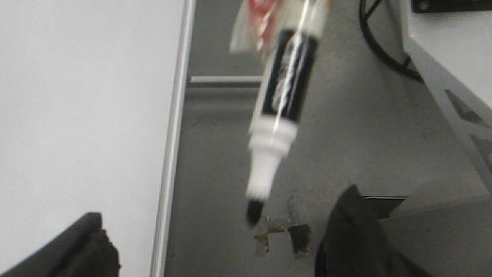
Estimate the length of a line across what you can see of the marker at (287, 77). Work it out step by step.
True size ≈ 1.5 cm
Endpoints: (264, 72), (308, 83)
Apparent size = √((308 - 264)² + (83 - 72)²) = 45 px
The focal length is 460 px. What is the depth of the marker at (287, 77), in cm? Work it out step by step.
Distance from the camera = focal length × true size / apparent size = 460 × 1.5 / 45 = 15.3 cm
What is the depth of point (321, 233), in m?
1.049
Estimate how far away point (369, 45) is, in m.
1.218
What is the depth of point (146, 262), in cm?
43.9
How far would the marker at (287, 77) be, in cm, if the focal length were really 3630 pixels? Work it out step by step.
Distance from the camera = focal length × true size / apparent size = 3630 × 1.5 / 45 = 121.0 cm
